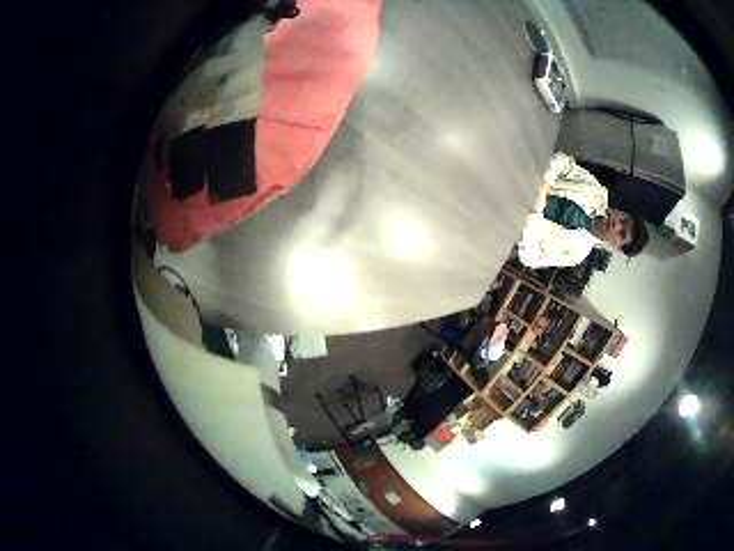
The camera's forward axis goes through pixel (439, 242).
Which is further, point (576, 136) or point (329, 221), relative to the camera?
point (576, 136)

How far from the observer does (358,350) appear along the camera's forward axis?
4.122 ft

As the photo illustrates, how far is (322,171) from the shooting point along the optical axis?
0.536ft

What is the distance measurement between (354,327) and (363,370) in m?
1.687

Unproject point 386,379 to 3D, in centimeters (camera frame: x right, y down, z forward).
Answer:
(-63.9, 161.8, 163.6)

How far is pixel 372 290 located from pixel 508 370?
80.69 inches

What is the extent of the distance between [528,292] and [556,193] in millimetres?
1395

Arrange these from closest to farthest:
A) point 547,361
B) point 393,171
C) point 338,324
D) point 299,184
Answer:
point 299,184 < point 393,171 < point 338,324 < point 547,361

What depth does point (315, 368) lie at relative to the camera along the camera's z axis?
3.345ft

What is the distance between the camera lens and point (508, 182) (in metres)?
0.391

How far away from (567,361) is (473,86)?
213.2 centimetres

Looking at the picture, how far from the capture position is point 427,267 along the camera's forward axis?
1.058ft

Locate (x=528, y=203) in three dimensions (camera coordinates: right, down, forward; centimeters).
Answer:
(27.9, -12.5, 50.3)

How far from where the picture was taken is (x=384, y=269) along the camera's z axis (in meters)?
0.264

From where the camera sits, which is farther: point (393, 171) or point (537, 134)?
point (537, 134)

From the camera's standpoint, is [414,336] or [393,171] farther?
[414,336]

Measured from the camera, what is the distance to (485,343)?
1.236m

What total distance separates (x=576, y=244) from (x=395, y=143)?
2.953ft

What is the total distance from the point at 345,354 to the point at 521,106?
6.051ft

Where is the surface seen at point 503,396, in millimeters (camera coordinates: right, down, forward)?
(767, 1871, 1574)

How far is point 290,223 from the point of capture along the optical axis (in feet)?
0.519

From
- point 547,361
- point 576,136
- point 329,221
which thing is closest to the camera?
point 329,221

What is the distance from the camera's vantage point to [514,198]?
438 mm
